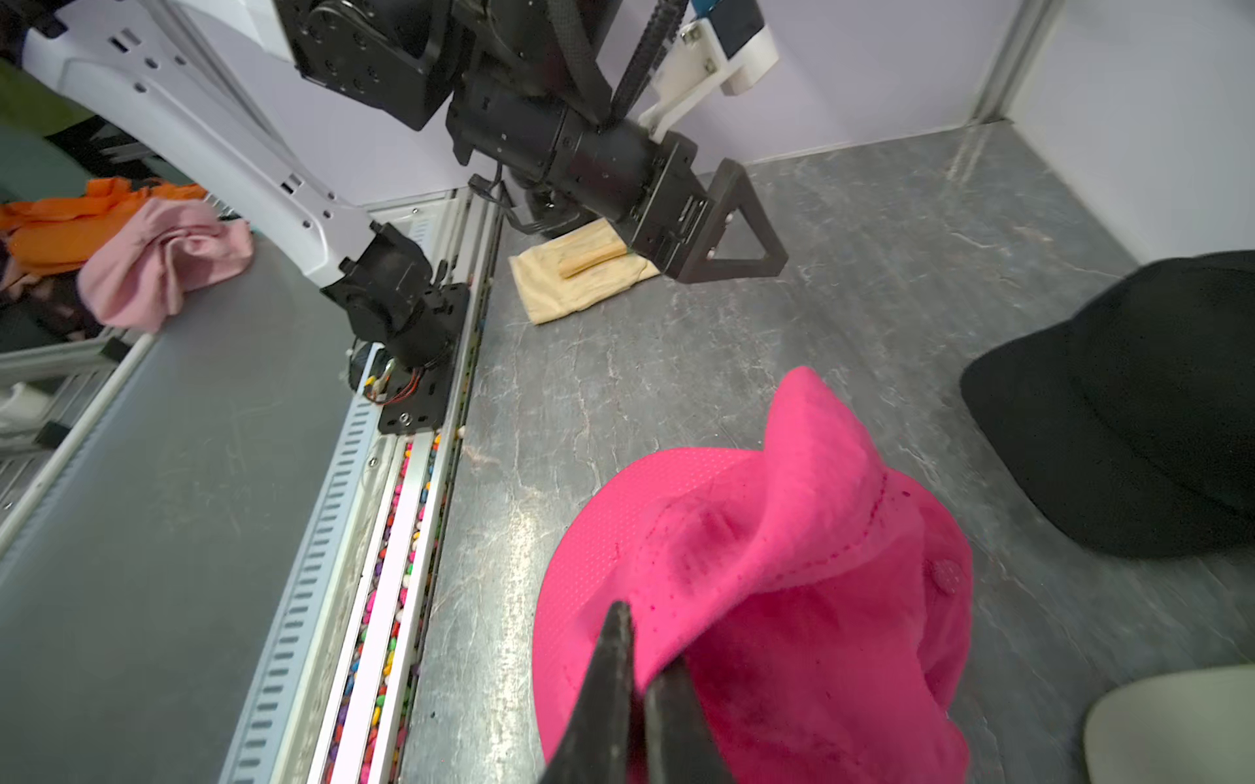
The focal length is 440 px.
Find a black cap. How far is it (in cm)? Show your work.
Location: (1113, 404)
Endpoints: (1107, 290), (1107, 552)
Size in the image = 552 − 290 = 262 px
Physical size ≈ 19.3 cm
Distance from the camera = focal length × physical size ÷ size in the image = 440 × 19.3 ÷ 262 = 32.4 cm
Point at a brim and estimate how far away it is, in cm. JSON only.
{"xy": [1100, 491], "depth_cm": 30.7}
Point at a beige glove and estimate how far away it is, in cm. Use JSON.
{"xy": [555, 295], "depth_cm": 53.9}
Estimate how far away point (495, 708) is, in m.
0.33
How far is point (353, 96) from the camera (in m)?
0.22
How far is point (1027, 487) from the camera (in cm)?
32.1
